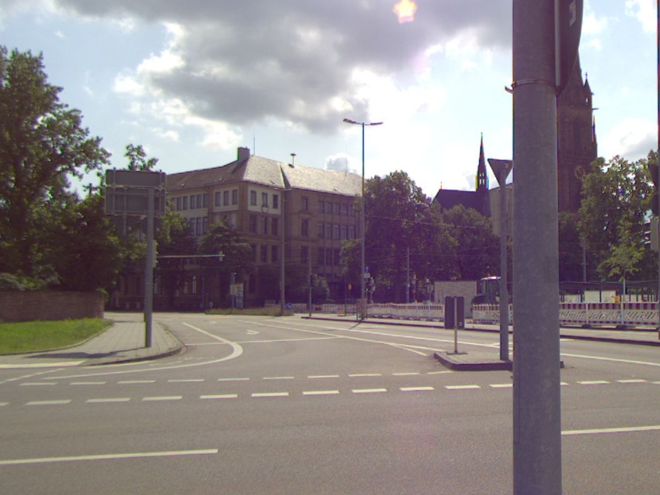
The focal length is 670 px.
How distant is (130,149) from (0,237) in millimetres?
13158

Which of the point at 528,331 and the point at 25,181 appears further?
the point at 25,181

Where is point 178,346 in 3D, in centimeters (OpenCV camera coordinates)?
(-437, 283, 2059)

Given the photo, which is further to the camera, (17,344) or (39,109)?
(39,109)

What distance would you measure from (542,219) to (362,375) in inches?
315

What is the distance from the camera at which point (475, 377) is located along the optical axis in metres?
10.0

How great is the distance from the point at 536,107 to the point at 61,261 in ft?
202

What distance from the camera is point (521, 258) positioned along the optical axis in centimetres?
258

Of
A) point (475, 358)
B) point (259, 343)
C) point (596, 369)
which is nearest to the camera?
point (596, 369)

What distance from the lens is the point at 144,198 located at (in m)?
21.2

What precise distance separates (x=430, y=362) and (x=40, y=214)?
179 ft

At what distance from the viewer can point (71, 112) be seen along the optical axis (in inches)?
2396

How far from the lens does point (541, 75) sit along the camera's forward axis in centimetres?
270

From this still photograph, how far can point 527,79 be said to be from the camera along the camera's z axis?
104 inches

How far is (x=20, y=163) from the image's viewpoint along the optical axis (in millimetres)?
62538

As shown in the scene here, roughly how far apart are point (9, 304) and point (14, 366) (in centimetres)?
3892

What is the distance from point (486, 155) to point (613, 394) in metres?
5.69

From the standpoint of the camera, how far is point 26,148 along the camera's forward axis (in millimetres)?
60985

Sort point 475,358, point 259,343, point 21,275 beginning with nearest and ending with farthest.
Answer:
point 475,358, point 259,343, point 21,275

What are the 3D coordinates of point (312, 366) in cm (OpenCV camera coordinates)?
(-28, 210, 1242)

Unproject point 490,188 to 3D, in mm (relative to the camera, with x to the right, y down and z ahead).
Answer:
(3135, -1115, 12688)

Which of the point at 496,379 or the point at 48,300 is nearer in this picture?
the point at 496,379

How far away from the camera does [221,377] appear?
10.8 meters
